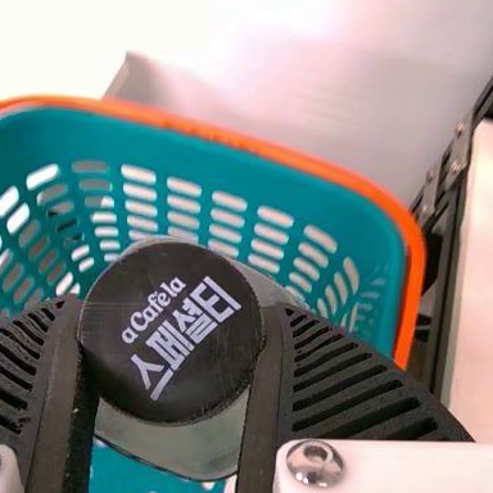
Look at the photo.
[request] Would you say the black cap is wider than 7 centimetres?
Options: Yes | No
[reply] No
